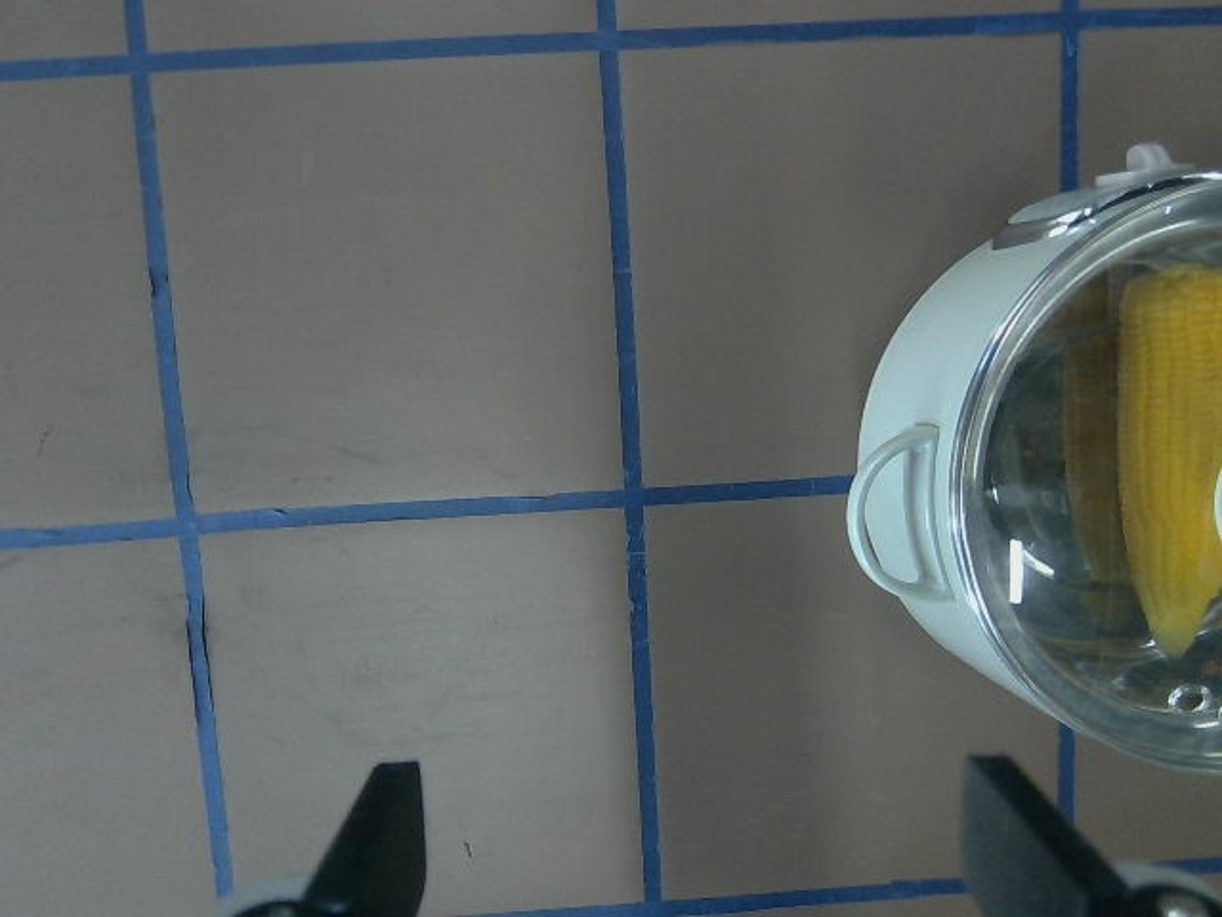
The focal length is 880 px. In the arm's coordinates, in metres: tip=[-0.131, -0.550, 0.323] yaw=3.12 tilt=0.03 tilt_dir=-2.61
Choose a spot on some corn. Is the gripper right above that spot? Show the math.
Corn: pixel (1169, 400)
Where the gripper would land: (625, 514)
Gap right in the image ≈ 0.241 m
Gap up in the image ≈ 0.061 m
Image right, in the arm's axes = (cos(yaw), sin(yaw)) = (cos(3.12), sin(3.12)) = (-1.000, 0.022)
Image up, in the arm's axes = (-sin(yaw), cos(yaw)) = (-0.022, -1.000)
Move = gap right × image right + gap up × image up = 0.241 × (-1.000, 0.022) + 0.061 × (-0.022, -1.000) = (-0.242, -0.056) m
New position = tip + move = (-0.131, -0.550) + (-0.242, -0.056) = (-0.373, -0.606) m
Distance to move = √((-0.242)² + (-0.056)²) = 0.248 m
Lined up (within 0.02 m)? 0.248 ≥ 0.02, so no
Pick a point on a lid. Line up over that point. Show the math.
Lid: pixel (1089, 444)
Where the gripper would land: (625, 514)
Gap right in the image ≈ 0.225 m
Gap up in the image ≈ 0.040 m
Image right, in the arm's axes = (cos(yaw), sin(yaw)) = (cos(3.12), sin(3.12)) = (-1.000, 0.022)
Image up, in the arm's axes = (-sin(yaw), cos(yaw)) = (-0.022, -1.000)
Move = gap right × image right + gap up × image up = 0.225 × (-1.000, 0.022) + 0.040 × (-0.022, -1.000) = (-0.226, -0.035) m
New position = tip + move = (-0.131, -0.550) + (-0.226, -0.035) = (-0.357, -0.585) m
Distance to move = √((-0.226)² + (-0.035)²) = 0.229 m
Lined up before moving (within 0.02 m)? 0.229 ≥ 0.02, so no
